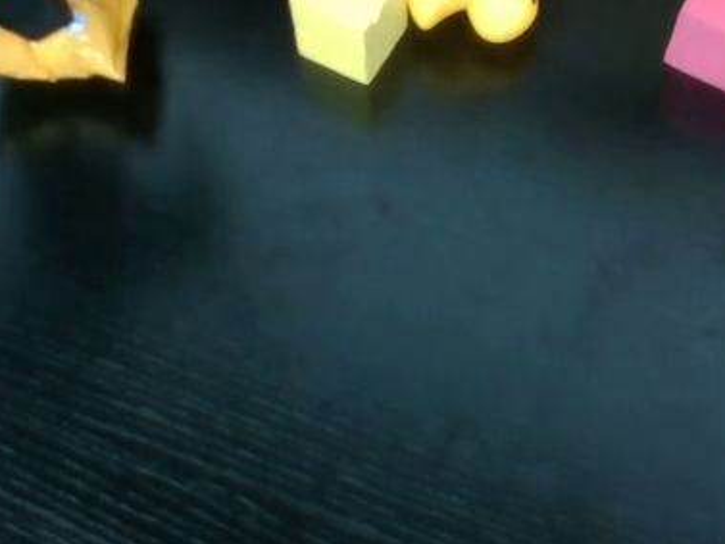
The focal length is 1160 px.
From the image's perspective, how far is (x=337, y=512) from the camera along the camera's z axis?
1.394 ft

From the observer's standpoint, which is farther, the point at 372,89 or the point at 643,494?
the point at 372,89

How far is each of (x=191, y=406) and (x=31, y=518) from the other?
71mm

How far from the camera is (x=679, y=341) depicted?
1.491ft

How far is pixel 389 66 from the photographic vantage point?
519 mm

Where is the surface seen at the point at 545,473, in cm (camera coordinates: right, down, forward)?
(6.8, 7.5, 43.0)

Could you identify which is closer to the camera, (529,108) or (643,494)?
(643,494)

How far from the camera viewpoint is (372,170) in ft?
1.617

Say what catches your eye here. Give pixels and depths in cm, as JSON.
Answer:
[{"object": "yellow cube", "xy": [345, 8], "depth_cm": 49.6}]

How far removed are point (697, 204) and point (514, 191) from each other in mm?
75

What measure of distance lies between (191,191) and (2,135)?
8.5cm

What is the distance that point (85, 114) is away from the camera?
507mm

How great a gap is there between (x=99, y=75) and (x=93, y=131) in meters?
0.026

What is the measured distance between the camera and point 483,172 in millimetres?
492

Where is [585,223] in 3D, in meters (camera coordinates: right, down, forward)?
(0.091, -0.020, 0.480)

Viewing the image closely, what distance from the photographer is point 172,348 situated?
18.00 inches

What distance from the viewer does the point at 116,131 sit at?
503 millimetres
